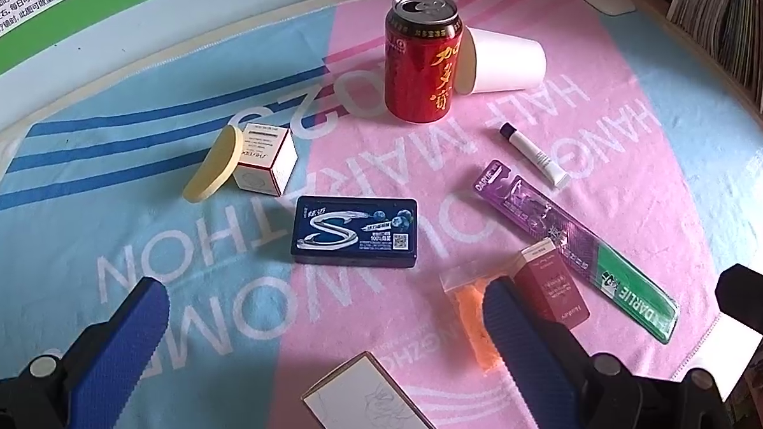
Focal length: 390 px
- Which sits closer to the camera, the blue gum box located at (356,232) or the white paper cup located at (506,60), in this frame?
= blue gum box
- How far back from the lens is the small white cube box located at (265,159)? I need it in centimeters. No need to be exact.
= 31
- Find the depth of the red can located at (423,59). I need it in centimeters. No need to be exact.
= 30
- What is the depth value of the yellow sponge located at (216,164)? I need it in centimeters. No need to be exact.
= 31
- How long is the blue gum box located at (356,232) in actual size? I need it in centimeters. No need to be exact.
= 9
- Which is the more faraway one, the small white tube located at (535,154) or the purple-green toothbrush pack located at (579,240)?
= small white tube
